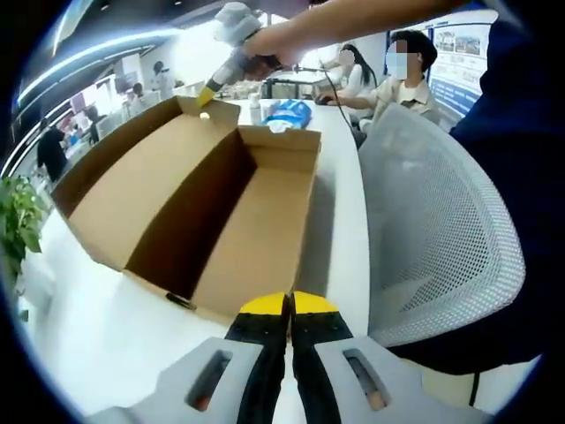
In terms of distance to the camera, between the brown cardboard shoe box at pixel (x=256, y=230) and the spot at (x=424, y=114) the larger belongs to the spot at (x=424, y=114).
Measured from the camera, the farther of the spot at (x=190, y=87) and the spot at (x=365, y=243) is the spot at (x=190, y=87).
The scene depth at the spot at (x=422, y=287) is fourteen centimetres.
The real-world distance between the spot at (x=185, y=152) and the brown cardboard shoe box at pixel (x=256, y=230) is approximately fifteen centimetres.
